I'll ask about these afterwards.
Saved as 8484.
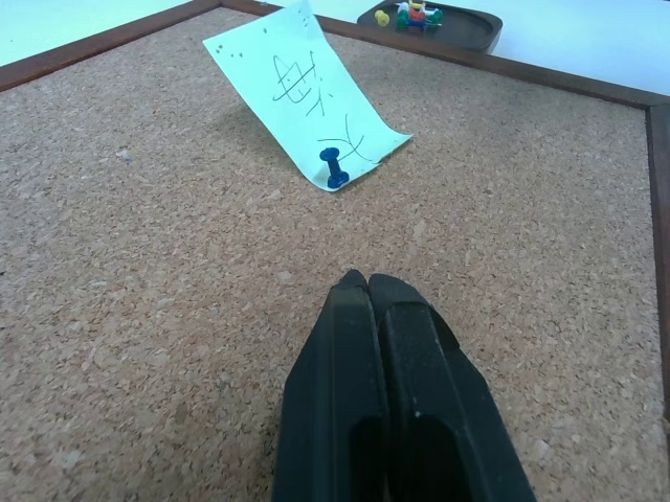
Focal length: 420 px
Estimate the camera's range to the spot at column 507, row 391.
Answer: 3.7 in
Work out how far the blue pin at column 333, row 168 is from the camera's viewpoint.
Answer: 5.4 in
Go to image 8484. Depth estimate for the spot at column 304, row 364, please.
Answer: 2.8 in
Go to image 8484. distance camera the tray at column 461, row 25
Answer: 10.9 in
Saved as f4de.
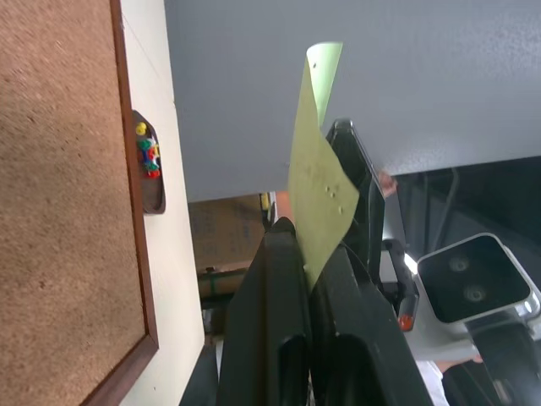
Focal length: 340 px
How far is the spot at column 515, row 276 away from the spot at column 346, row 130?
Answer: 5.0 in
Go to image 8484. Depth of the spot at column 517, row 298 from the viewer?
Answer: 4.5 in
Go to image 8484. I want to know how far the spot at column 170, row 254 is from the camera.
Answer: 4.6 in
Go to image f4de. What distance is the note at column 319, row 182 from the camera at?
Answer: 2.9 in
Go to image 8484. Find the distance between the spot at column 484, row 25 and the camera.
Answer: 11.1 in
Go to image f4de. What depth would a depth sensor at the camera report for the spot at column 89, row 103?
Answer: 7.3 in
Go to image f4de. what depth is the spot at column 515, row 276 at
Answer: 6.3 in
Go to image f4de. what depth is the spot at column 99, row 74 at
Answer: 8.1 in
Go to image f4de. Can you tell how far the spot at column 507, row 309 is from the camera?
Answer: 6.1 in
